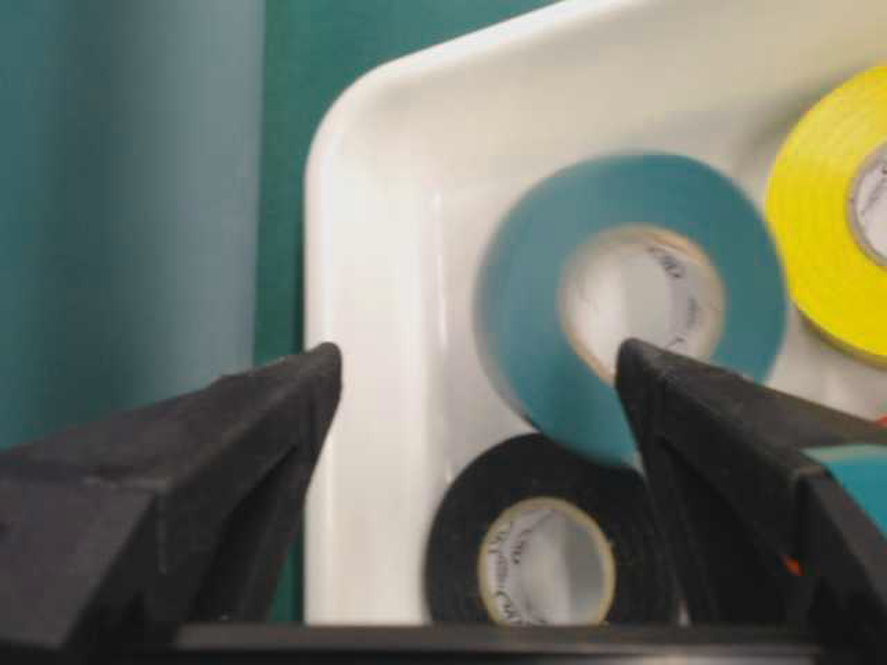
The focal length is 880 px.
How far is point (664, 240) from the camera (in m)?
0.184
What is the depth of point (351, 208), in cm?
24.7
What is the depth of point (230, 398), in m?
0.119
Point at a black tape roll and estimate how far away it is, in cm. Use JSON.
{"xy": [528, 467], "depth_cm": 22.2}
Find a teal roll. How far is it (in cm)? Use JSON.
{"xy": [645, 194], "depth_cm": 18.4}
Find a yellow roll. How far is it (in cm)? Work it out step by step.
Position in the image: (826, 193)
Edges: (826, 96), (826, 334)
Size in pixels = 334 - 96 = 238 px
Physical size ≈ 5.6 cm
Distance = focal length * physical size / size in pixels = 880 * 5.6 / 238 = 20.7 cm
